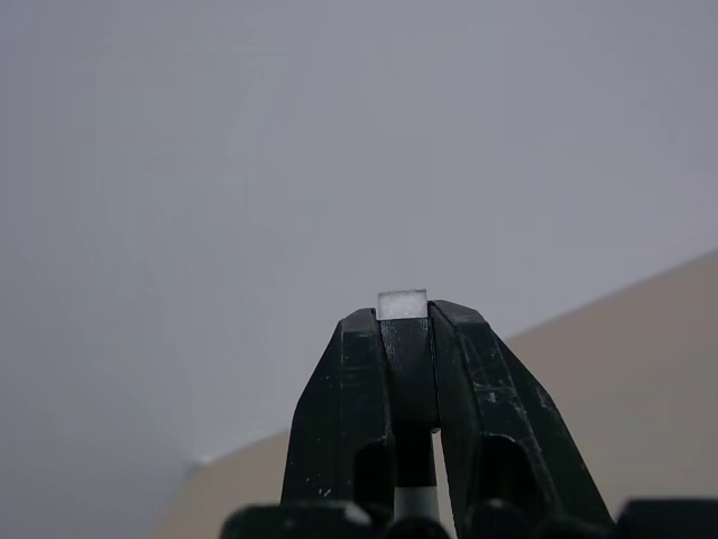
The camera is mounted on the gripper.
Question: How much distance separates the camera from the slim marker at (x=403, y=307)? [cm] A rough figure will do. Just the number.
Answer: 9

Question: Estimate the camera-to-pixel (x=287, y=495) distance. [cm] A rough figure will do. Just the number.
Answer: 6

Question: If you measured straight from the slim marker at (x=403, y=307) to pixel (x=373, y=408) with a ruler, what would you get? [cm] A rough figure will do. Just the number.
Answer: 3

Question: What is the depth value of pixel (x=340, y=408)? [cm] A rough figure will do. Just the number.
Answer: 6

